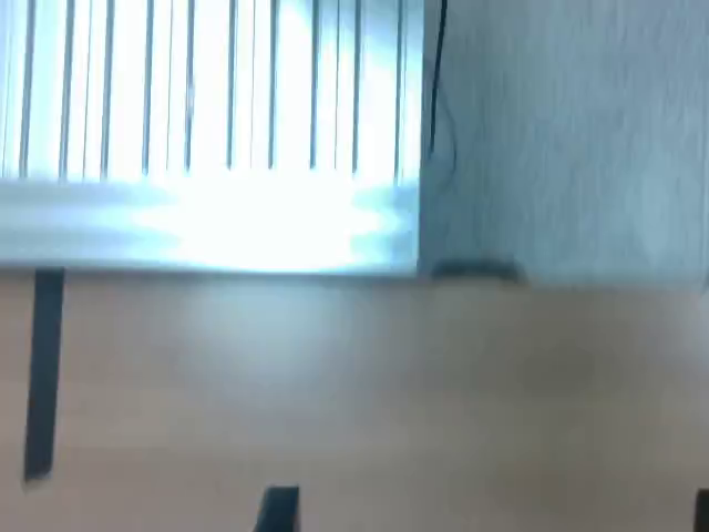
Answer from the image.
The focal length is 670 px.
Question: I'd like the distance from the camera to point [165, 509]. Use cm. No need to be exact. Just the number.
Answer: 52

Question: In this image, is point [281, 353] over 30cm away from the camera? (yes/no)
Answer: Yes.

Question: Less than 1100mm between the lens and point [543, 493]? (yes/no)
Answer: Yes.

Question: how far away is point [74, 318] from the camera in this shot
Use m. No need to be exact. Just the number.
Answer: 0.54

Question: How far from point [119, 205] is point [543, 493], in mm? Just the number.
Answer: 370

